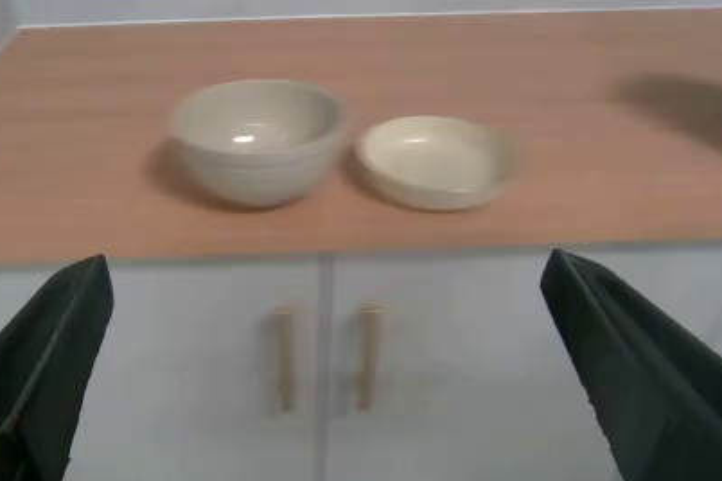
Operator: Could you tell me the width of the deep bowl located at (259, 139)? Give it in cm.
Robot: 13.0 centimetres
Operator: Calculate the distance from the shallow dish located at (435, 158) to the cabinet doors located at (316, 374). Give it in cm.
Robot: 24.0 centimetres
